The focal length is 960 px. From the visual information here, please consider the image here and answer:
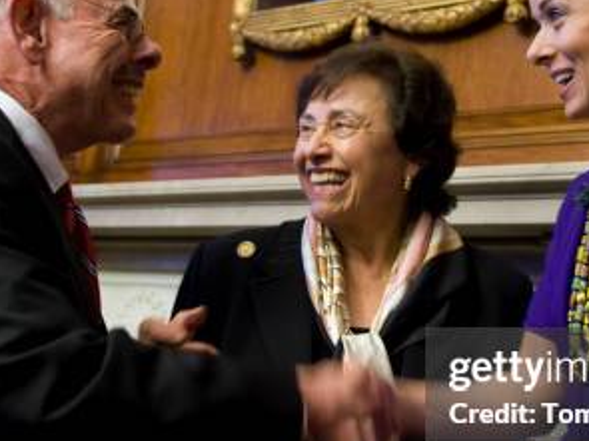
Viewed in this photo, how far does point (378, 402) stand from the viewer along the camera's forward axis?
121cm

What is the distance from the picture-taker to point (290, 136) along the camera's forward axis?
2653 mm

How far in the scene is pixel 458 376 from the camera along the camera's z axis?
144cm

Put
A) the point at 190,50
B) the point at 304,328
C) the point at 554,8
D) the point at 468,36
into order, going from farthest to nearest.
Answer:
the point at 190,50
the point at 468,36
the point at 304,328
the point at 554,8

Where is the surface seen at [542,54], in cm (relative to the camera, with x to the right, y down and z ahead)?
(34, -22, 131)

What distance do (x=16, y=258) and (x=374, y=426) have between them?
1.62 feet

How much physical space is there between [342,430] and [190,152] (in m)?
1.80

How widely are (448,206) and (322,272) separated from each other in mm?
288

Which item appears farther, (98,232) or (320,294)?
(98,232)

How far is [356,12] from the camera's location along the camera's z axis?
2.56 meters

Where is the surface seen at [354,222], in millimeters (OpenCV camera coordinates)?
(107, 4, 1711)

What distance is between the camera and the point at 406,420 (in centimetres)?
137

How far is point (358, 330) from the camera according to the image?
5.28 feet

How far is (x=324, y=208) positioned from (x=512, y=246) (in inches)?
22.1

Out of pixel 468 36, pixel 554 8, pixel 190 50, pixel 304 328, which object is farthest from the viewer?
pixel 190 50

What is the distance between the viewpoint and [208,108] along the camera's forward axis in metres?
2.89

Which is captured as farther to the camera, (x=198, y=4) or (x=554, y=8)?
(x=198, y=4)

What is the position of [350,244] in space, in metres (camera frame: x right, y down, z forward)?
(0.10, 0.04, 1.74)

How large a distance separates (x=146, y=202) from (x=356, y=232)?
1.04 metres

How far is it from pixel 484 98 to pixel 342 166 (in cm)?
76

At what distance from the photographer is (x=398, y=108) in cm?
175

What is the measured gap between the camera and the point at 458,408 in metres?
1.40

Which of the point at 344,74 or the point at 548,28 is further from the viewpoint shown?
the point at 344,74
